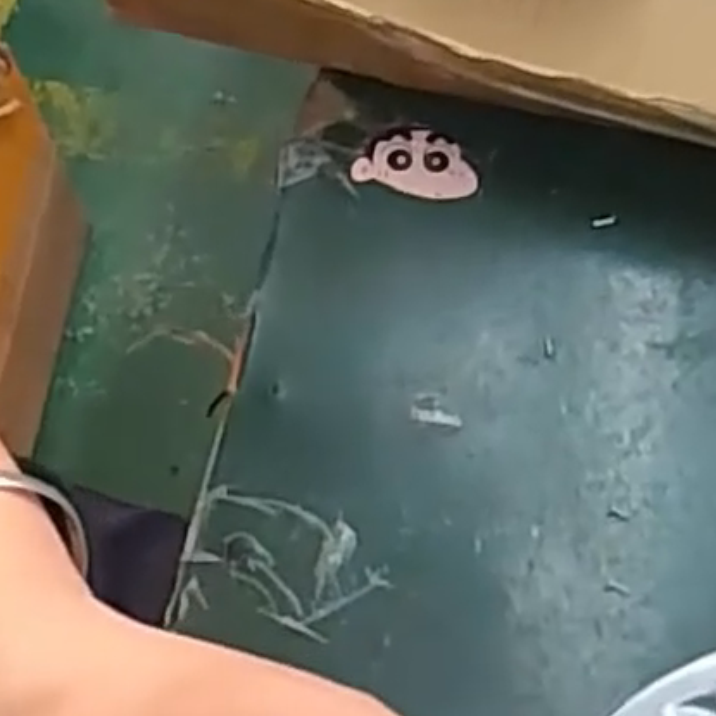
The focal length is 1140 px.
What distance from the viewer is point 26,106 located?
0.990 metres

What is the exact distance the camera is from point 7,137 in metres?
0.977

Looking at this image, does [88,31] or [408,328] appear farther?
[88,31]

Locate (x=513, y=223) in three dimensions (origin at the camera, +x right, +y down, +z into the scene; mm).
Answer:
(49, -43, 357)

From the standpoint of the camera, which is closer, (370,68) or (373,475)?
(373,475)

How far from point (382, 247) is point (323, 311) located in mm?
29

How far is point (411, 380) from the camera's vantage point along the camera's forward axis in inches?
13.13

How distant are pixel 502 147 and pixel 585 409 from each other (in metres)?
0.093

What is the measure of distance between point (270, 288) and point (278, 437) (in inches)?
1.91

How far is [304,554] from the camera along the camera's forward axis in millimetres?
318

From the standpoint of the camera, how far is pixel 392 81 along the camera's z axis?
1.210 feet

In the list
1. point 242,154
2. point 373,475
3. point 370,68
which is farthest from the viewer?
point 242,154

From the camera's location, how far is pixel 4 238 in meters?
0.996

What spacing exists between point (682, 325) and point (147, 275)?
3.010 ft

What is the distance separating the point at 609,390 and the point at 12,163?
0.776m

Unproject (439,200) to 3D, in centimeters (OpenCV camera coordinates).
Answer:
(2.6, -5.1, 36.4)

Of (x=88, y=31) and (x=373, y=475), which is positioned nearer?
(x=373, y=475)

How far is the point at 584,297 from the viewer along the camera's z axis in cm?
34.2

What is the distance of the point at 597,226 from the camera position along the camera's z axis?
0.353 m

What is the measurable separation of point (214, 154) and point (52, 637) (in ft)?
3.519

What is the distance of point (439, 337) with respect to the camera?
1.111 ft

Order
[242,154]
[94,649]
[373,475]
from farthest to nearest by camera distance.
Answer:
[242,154], [373,475], [94,649]

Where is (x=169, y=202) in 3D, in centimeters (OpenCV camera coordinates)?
(-20.7, -17.1, 124.9)
